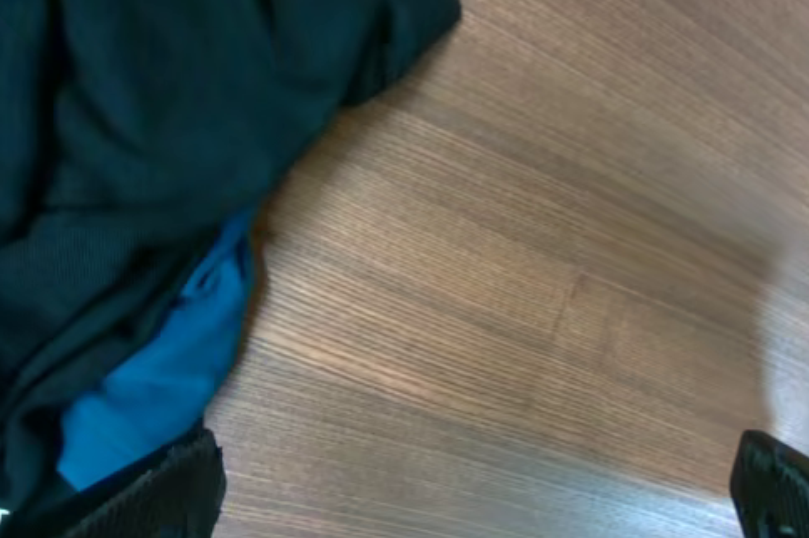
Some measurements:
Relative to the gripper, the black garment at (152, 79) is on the left.
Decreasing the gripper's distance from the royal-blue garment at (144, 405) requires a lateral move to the left.
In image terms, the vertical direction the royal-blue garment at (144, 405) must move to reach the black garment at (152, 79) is up.
